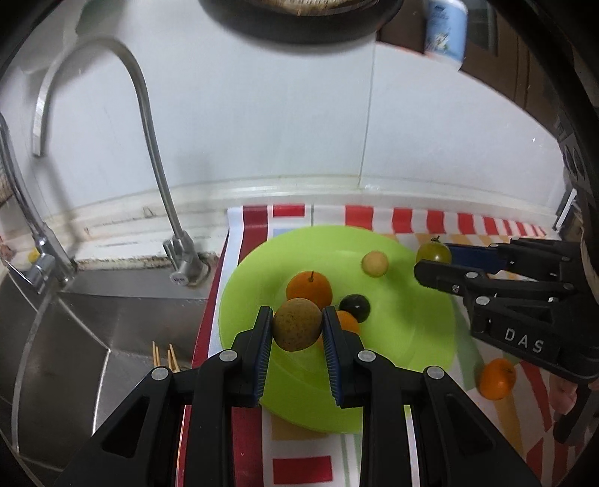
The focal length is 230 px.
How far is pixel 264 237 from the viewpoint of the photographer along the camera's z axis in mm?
290

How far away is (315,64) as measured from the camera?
18.8cm

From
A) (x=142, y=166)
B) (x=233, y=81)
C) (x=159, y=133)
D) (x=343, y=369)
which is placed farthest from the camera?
(x=142, y=166)

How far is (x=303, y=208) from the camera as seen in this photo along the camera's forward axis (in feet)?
0.970

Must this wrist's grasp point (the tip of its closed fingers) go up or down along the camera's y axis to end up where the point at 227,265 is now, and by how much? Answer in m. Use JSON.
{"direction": "up", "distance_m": 0.022}

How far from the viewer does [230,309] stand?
189 mm

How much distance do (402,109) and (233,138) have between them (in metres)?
0.214

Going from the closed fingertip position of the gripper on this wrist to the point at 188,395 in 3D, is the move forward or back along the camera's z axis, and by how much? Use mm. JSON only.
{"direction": "back", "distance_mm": 67}

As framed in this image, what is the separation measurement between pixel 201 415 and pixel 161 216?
31.2cm

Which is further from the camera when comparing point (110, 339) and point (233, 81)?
point (110, 339)

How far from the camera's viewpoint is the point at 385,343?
0.589 ft

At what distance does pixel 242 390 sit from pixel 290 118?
0.263 meters

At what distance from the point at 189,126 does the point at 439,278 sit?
0.293 metres

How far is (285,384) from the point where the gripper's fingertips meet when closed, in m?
0.062

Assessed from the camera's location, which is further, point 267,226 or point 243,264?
point 267,226

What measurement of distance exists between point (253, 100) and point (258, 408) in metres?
0.298

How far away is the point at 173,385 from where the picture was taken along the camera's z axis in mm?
64

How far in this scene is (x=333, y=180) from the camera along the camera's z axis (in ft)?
0.961

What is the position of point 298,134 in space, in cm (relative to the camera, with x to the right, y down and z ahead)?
(0.2, -14.3, 24.8)

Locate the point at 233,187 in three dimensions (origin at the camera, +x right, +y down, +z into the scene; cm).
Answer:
(-8.4, -8.9, 28.6)

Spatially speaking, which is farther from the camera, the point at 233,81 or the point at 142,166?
the point at 142,166

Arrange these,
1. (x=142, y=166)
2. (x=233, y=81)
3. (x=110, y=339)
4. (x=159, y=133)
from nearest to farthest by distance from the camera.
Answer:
(x=233, y=81) → (x=159, y=133) → (x=142, y=166) → (x=110, y=339)

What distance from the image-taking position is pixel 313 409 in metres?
0.131

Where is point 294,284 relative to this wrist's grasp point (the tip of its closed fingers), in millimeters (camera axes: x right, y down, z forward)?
(-1, -10, 59)

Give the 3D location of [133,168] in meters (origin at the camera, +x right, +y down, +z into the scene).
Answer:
(-0.228, -0.121, 0.247)

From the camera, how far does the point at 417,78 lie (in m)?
0.193

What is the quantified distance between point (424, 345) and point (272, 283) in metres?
0.154
